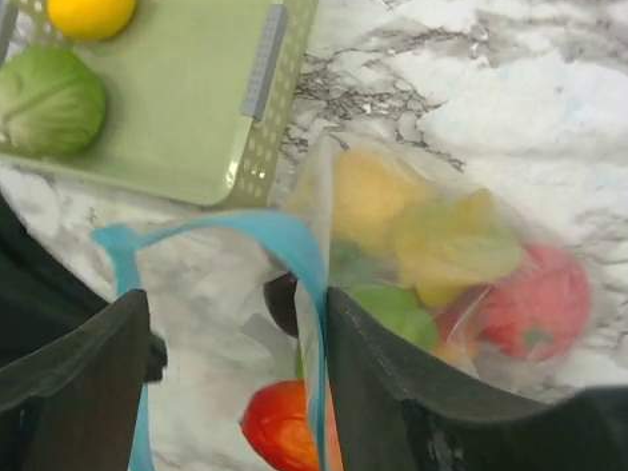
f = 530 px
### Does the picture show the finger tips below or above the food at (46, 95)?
The finger tips appear below the food at (46, 95) in the picture.

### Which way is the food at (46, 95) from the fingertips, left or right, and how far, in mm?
Best guess: 173 mm left.

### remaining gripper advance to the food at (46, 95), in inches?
Looks like 11.7 in.

